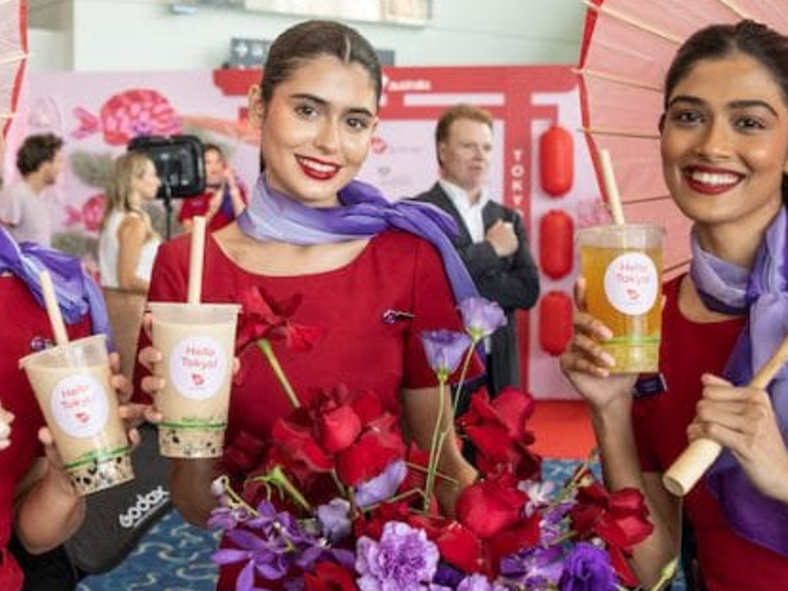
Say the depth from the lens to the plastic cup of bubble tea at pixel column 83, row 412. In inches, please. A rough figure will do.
It's about 64 inches away.
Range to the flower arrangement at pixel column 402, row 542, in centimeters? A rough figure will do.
Looks like 136 centimeters.
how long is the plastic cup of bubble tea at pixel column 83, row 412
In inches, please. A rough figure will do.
close to 6 inches
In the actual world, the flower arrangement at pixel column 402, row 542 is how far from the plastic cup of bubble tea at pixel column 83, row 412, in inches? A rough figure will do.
Somewhere around 17 inches.
